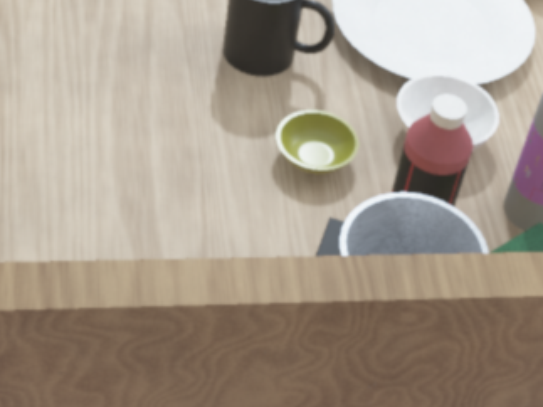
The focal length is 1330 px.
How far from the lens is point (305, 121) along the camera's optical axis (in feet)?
4.198

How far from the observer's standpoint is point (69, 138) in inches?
49.29

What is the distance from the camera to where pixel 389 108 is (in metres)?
1.329

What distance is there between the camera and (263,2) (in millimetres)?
1266

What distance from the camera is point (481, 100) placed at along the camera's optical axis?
1.310 meters

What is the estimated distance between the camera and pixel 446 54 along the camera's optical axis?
54.65 inches

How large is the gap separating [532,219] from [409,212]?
488 millimetres

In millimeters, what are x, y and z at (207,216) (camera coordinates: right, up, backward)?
(-58, -11, -1207)

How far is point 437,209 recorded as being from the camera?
0.759 m

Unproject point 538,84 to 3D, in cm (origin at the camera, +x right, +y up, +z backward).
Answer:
(28.1, 12.5, -137.9)

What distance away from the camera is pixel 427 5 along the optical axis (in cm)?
143.9

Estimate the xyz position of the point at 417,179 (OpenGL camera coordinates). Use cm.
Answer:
(13.0, 2.2, -117.4)

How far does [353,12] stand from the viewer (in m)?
1.403
